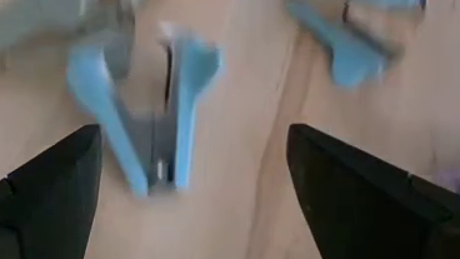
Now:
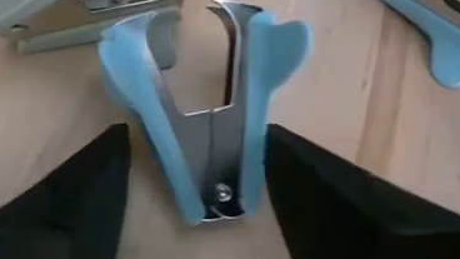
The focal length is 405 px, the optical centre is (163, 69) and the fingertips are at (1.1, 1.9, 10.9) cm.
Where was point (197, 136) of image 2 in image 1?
[143, 131]
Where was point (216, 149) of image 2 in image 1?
[157, 140]
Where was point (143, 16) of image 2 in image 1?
[101, 44]
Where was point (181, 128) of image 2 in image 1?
[131, 126]
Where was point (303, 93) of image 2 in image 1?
[229, 94]
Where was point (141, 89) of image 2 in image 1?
[99, 99]
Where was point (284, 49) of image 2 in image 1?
[203, 69]
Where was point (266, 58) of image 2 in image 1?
[192, 74]
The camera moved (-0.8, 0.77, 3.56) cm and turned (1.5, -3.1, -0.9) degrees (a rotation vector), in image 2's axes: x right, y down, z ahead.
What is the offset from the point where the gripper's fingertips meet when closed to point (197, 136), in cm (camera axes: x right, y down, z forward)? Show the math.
Same point in image 1: (143, 131)
Lens distortion: small
With the camera's turn undone = (143, 131) rotated by (-1.5, 3.1, 0.9) degrees = (164, 142)
Disparity in x = 164 - 197 = -33 px
Pixels from centre = 164 - 163 = 1 px
Depth = (focal length * move right - pixels from centre * move ahead) / disparity = (405 * (-0.8) - 1 * 3.56) / (-33) = (-324 - 3.56) / (-33) = -327.56 / (-33) = 9.9 cm
Right of the camera = (x - centre x) * depth / focal length = (197 - 163) * 9.9 / 405 = 0.8 cm
Down from the camera = (y - centre y) * depth / focal length = (136 - 69) * 9.9 / 405 = 1.6 cm
Offset = (right, down, depth) - fingertips = (0.8, 1.6, 9.9) - (1.1, 1.9, 10.9) = (-0.3, -0.3, -1.0) cm
Between the fingers? yes
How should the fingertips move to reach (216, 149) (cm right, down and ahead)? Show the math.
Same point in image 1: (157, 140)
Lens distortion: small
With the camera's turn undone = (157, 140) rotated by (-1.5, 3.1, 0.9) degrees = (178, 151)
Disparity in x = 178 - 216 = -38 px
Pixels from centre = 178 - 163 = 15 px
Depth = (focal length * move right - pixels from centre * move ahead) / disparity = (405 * (-0.8) - 15 * 3.56) / (-38) = (-324 - 53.4) / (-38) = -377.4 / (-38) = 9.9 cm
Right of the camera = (x - centre x) * depth / focal length = (216 - 163) * 9.9 / 405 = 1.3 cm
Down from the camera = (y - centre y) * depth / focal length = (149 - 69) * 9.9 / 405 = 2.0 cm
Offset = (right, down, depth) - fingertips = (1.3, 2.0, 9.9) - (1.1, 1.9, 10.9) = (0.2, 0.1, -1.0) cm
Between the fingers? yes
